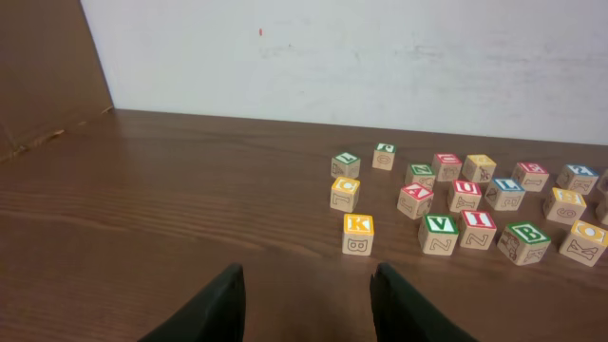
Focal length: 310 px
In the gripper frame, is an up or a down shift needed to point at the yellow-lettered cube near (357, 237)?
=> down
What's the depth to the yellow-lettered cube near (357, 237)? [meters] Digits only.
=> 0.310
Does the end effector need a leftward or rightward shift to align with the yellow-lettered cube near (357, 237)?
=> right
